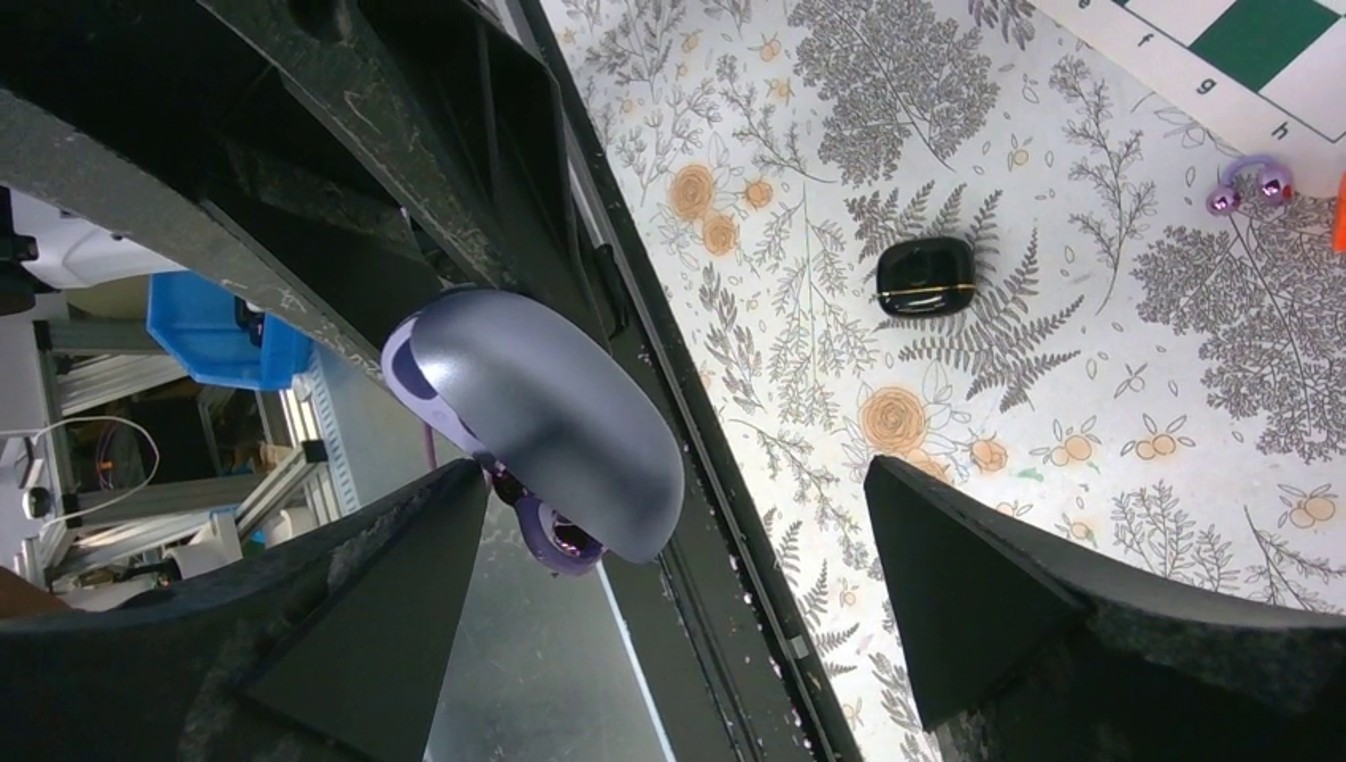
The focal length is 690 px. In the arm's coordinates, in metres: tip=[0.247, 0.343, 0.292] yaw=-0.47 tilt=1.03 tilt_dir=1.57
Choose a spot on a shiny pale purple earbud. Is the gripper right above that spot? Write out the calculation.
Shiny pale purple earbud: at (1273, 181)
Where the gripper would land: (675, 473)
Offset right in the picture ≈ 0.117 m
Offset up in the picture ≈ 0.105 m
Picture right, in the arm's axes = (cos(yaw), sin(yaw)) = (cos(-0.47), sin(-0.47)) = (0.892, -0.453)
Picture up, in the arm's axes = (-sin(yaw), cos(yaw)) = (0.453, 0.892)
Move = offset right × picture right + offset up × picture up = 0.117 × (0.892, -0.453) + 0.105 × (0.453, 0.892) = (0.152, 0.041) m
Goal = tip + move = (0.247, 0.343) + (0.152, 0.041) = (0.399, 0.384) m
Length of the move = √(0.152² + 0.041²) = 0.157 m
Lined up (within 0.02 m)? 0.157 ≥ 0.02, so no
